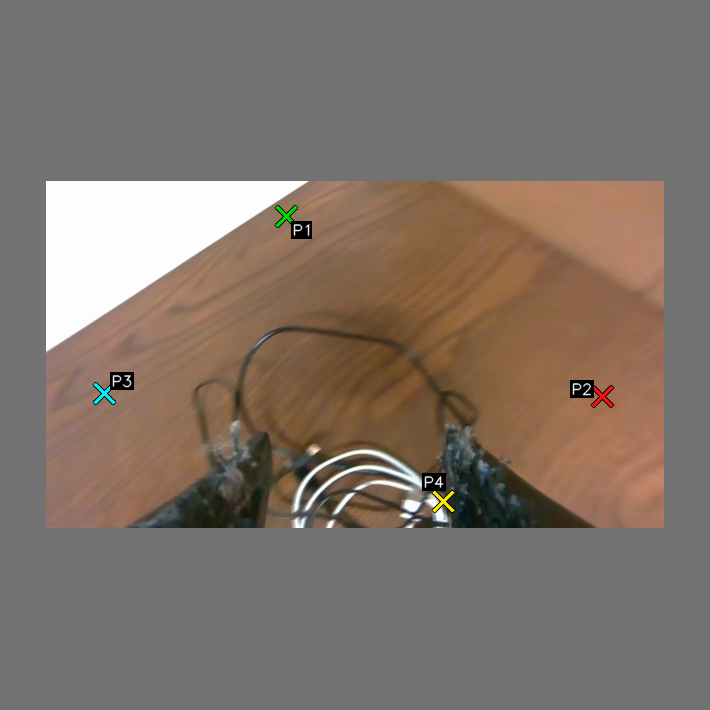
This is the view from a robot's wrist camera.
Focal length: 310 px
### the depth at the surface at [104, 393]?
about 38 centimeters

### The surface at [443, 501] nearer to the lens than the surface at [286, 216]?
yes

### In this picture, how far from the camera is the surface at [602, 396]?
about 27 centimeters

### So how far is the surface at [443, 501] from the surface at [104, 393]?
about 40 centimeters

